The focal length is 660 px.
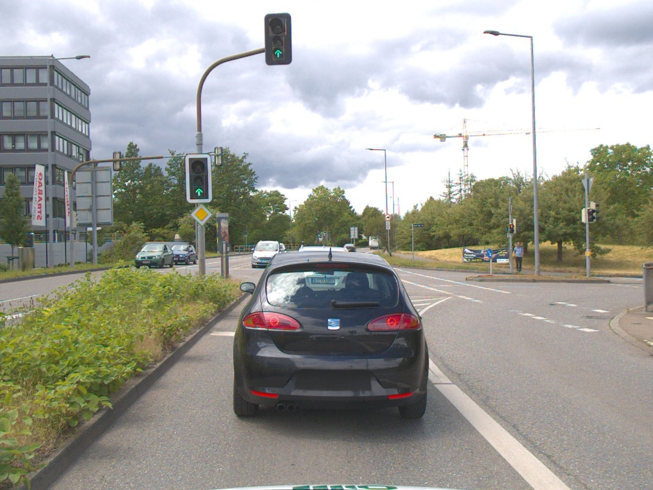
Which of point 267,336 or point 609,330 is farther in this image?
point 609,330

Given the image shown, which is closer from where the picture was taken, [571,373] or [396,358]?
[396,358]

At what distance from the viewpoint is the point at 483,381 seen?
301 inches

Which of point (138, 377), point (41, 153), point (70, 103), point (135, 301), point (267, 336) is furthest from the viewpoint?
point (70, 103)

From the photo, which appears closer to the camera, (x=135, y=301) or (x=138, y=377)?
(x=138, y=377)

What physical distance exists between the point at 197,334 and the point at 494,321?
21.6 ft

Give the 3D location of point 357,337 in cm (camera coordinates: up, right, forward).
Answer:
(-70, 24, 522)

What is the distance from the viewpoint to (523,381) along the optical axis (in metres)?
7.76

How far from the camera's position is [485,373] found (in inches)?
319

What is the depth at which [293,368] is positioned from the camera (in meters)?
5.16

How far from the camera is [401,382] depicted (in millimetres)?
5251

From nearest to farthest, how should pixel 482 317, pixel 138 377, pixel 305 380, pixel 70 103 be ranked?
pixel 305 380
pixel 138 377
pixel 482 317
pixel 70 103

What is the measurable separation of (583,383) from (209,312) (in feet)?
20.9

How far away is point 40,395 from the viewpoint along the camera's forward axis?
516 cm

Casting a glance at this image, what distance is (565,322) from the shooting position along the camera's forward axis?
44.9ft

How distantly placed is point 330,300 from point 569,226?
41.0 m

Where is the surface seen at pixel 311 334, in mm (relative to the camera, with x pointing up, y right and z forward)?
(-675, -124, 5247)

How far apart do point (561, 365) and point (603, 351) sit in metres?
1.63

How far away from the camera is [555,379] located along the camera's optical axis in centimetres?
783

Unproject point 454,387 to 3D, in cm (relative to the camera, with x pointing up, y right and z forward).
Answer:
(-150, 140, 730)

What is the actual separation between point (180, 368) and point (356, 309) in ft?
11.8

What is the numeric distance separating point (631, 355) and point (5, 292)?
18.7m

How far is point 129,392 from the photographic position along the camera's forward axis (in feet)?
20.5
